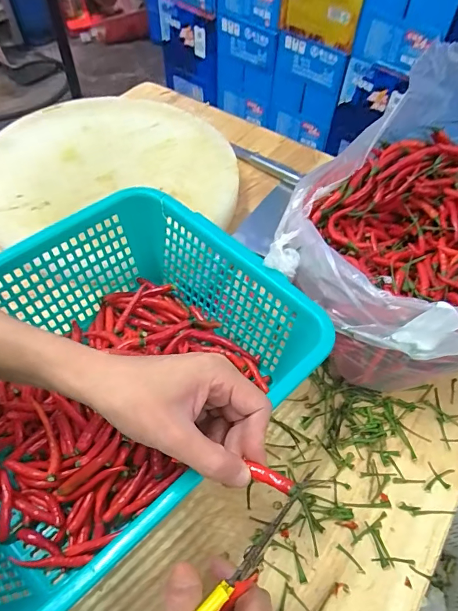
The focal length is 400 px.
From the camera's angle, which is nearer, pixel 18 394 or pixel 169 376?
pixel 169 376

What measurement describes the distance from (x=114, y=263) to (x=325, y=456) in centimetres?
33.5

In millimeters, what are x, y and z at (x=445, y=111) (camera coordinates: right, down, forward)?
(269, -223, 552)

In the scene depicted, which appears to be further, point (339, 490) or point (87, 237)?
point (87, 237)

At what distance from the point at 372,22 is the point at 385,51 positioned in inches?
2.82

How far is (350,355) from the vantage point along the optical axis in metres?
0.41

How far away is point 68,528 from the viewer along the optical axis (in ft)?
1.08

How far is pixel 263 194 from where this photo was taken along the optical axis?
0.69 meters

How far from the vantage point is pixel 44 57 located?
8.250 ft

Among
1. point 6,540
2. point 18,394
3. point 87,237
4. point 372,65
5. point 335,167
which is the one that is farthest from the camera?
point 372,65

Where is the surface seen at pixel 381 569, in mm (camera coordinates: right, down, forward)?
(147, 254, 327)

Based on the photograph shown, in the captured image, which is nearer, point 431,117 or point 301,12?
point 431,117

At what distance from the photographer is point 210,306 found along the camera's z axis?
494mm

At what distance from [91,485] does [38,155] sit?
50.2 cm

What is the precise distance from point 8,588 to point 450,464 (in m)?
0.44

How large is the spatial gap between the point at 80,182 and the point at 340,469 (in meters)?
0.53

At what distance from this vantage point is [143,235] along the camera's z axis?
0.50 meters

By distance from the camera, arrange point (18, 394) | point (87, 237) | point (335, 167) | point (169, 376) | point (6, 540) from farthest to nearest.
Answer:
point (335, 167) → point (87, 237) → point (18, 394) → point (6, 540) → point (169, 376)

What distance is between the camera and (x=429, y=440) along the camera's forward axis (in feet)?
1.37

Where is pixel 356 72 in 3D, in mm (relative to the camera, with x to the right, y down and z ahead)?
(359, -608, 1276)

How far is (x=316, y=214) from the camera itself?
52.9 centimetres

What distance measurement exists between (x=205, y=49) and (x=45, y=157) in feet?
3.54

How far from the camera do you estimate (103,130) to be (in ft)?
2.30
